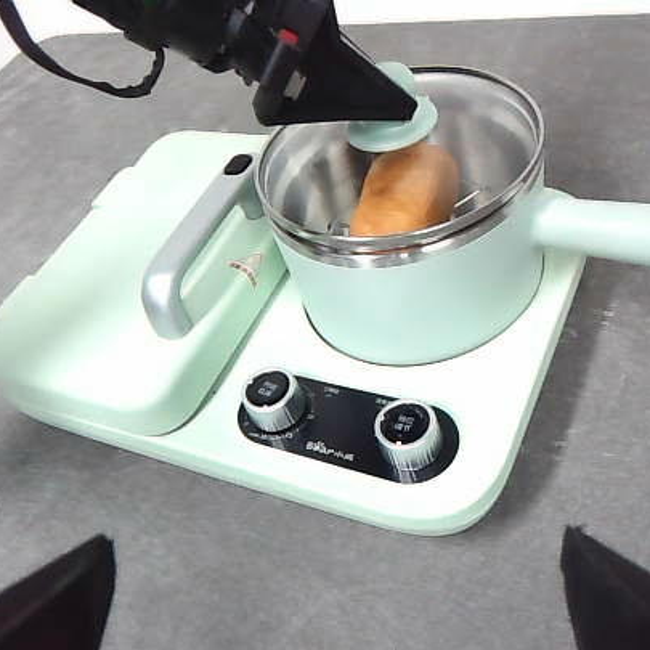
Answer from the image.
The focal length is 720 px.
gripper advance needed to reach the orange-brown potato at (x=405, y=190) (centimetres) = 30.1
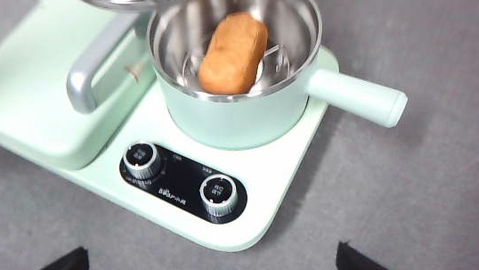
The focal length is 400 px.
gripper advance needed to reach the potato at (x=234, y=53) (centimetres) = 26.3
